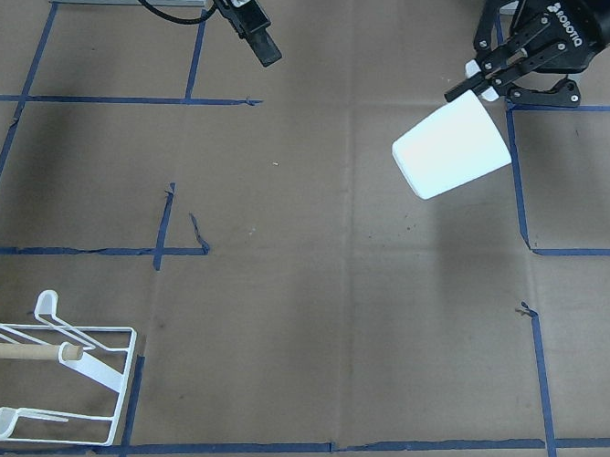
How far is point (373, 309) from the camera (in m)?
0.81
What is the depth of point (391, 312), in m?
0.82
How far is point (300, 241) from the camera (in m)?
0.86
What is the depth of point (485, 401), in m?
0.77
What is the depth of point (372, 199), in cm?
89.6
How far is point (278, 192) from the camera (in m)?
0.90
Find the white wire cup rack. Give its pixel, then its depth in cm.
(83, 399), 74.5 cm
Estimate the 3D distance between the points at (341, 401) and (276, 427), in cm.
8.0
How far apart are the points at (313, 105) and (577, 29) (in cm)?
51.7
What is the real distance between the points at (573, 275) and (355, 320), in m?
0.29
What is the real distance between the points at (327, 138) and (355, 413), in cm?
38.7
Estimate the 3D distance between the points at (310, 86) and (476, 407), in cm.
52.1
